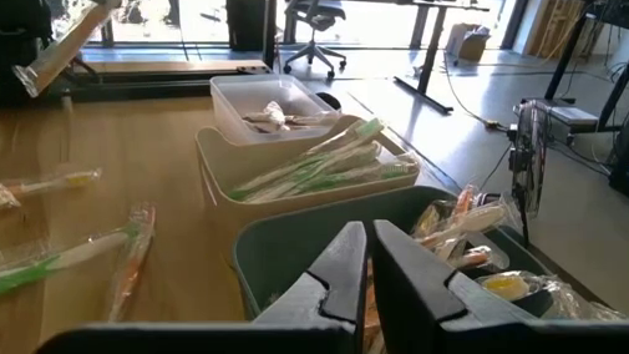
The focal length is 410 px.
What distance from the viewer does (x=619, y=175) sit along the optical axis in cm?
231.9

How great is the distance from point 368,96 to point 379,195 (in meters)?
2.851

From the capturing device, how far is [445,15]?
2.857 meters

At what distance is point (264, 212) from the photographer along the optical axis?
0.311 metres

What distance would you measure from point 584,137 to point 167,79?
3.188 meters

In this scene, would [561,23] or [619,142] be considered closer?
[619,142]

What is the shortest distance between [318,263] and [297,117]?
418 mm

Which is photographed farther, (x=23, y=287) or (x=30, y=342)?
(x=23, y=287)

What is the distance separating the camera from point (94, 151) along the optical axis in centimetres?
49.3

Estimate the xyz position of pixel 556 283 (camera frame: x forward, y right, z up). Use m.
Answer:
(0.261, 0.161, -0.071)

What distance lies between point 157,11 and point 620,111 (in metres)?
3.895

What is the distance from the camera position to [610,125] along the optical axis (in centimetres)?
279.2

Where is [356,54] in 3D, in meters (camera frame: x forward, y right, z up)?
(4.056, 0.435, 1.248)

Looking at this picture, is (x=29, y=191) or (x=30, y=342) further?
(x=29, y=191)

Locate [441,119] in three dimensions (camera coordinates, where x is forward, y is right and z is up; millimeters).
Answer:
(2895, 930, 423)

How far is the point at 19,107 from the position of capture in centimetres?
56.2

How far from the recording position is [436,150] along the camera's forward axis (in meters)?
2.447

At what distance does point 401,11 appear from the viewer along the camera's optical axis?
13.802 ft

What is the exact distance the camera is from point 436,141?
8.374ft

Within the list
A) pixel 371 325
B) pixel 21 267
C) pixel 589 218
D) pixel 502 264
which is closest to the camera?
pixel 371 325

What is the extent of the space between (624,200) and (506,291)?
2536 millimetres

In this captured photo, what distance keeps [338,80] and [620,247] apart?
2.257 metres

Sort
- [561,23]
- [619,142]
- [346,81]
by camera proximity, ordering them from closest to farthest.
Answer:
1. [619,142]
2. [346,81]
3. [561,23]
